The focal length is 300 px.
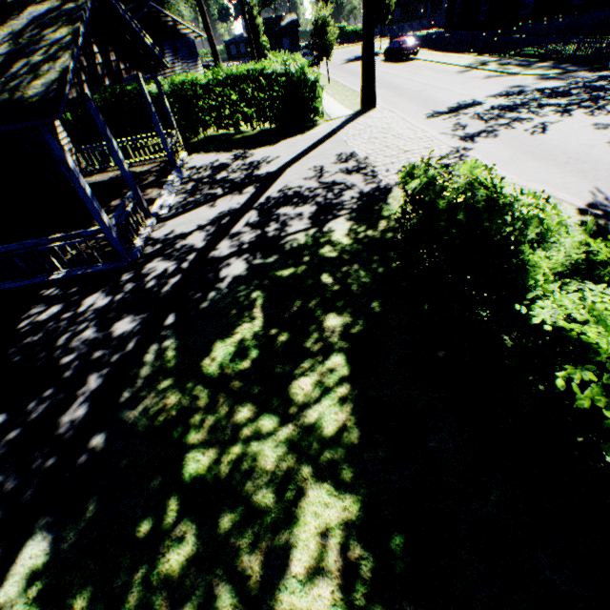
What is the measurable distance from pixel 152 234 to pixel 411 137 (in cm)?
1081

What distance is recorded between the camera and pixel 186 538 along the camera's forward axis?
354cm

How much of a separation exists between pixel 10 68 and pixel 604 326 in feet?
33.7

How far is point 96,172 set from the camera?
15.1m

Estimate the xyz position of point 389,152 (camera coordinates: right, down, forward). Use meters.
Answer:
(3.26, -5.88, 11.79)

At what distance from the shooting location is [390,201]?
8.95m

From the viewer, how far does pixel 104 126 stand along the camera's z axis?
26.6 ft

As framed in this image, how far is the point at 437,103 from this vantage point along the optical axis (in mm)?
16406

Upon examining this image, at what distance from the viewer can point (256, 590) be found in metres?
3.13

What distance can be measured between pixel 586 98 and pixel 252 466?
19.8 meters

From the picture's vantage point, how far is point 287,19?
62562 millimetres

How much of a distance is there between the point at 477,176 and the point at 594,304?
9.83ft

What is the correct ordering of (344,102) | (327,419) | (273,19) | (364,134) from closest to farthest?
(327,419) < (364,134) < (344,102) < (273,19)

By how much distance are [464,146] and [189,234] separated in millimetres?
10336

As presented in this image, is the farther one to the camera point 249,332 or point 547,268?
point 249,332

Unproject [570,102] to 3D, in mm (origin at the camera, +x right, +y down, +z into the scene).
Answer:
(11708, -8934, 13453)

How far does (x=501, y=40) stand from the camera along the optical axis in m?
23.6

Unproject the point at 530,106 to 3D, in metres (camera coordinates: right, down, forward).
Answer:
(10.23, -9.02, 13.84)

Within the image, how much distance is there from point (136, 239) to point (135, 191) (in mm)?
1682

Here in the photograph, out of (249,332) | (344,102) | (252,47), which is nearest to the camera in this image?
(249,332)

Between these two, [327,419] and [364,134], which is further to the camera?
[364,134]

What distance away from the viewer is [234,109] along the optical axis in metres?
16.2

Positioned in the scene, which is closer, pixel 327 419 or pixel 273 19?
pixel 327 419
